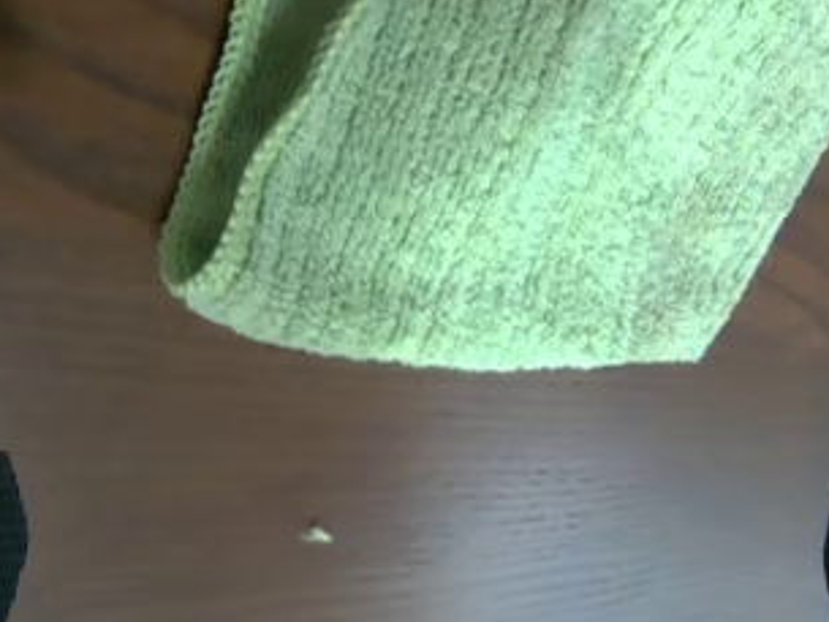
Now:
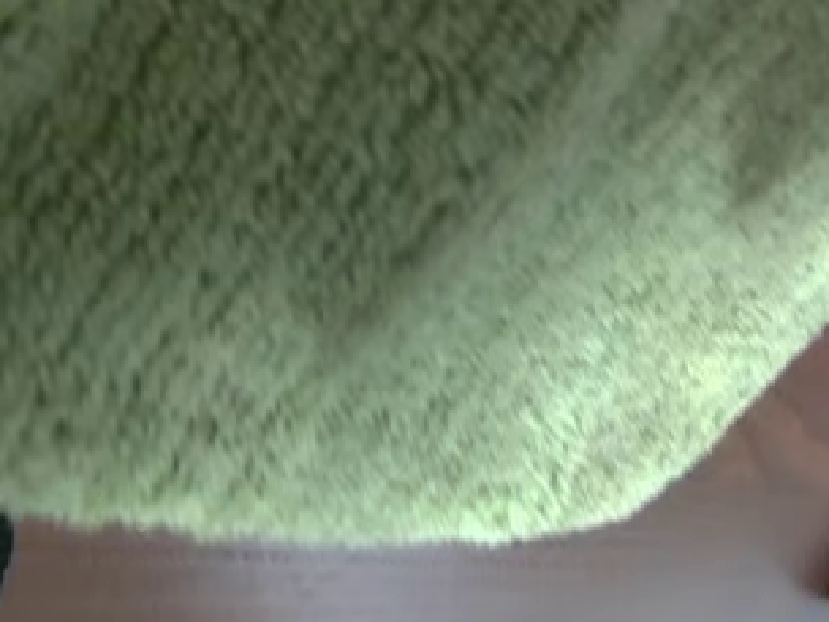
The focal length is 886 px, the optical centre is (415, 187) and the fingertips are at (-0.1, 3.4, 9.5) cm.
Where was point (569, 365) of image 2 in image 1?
[609, 248]
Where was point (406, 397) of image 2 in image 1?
[510, 275]
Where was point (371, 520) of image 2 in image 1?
[507, 351]
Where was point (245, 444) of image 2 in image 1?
[430, 307]
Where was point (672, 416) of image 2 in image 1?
[698, 276]
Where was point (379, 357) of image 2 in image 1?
[489, 253]
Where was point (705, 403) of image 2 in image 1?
[721, 265]
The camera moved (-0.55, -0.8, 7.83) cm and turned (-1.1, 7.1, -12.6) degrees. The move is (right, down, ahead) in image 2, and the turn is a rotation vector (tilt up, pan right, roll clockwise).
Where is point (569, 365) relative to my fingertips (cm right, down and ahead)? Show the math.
In image 1: (609, 248)
Lens distortion: small
With the camera's turn undone = (609, 248) rotated by (1.1, -7.1, 12.6) degrees = (481, 258)
Parallax in y = 258 - 365 = -107 px
Pixels from centre = 258 - 187 = 71 px
Depth = (focal length · move down - pixels from centre · move ahead) / parallax = (886 · (-0.8) - 71 · 7.83) / (-107) = (-708.8 - 555.93) / (-107) = -1264.73 / (-107) = 11.8 cm
Right of the camera = (x - centre x) · depth / focal length = (569 - 415) · 11.8 / 886 = 2.1 cm
Down from the camera = (y - centre y) · depth / focal length = (365 - 187) · 11.8 / 886 = 2.4 cm
Offset = (right, down, depth) - fingertips = (2.1, 2.4, 11.8) - (-0.1, 3.4, 9.5) = (2.2, -1.0, 2.3) cm
If I closed now, would that point be between the fingertips? no
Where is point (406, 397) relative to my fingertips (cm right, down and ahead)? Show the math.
In image 1: (510, 275)
Lens distortion: small
With the camera's turn undone = (510, 275) rotated by (1.1, -7.1, 12.6) degrees = (381, 264)
Parallax in y = 264 - 397 = -133 px
Pixels from centre = 264 - 187 = 77 px
Depth = (focal length · move down - pixels from centre · move ahead) / parallax = (886 · (-0.8) - 77 · 7.83) / (-133) = (-708.8 - 602.91) / (-133) = -1311.71 / (-133) = 9.9 cm
Right of the camera = (x - centre x) · depth / focal length = (406 - 415) · 9.9 / 886 = -0.1 cm
Down from the camera = (y - centre y) · depth / focal length = (397 - 187) · 9.9 / 886 = 2.3 cm
Offset = (right, down, depth) - fingertips = (-0.1, 2.3, 9.9) - (-0.1, 3.4, 9.5) = (0.0, -1.1, 0.4) cm
If I closed now, would that point be between the fingertips? maybe
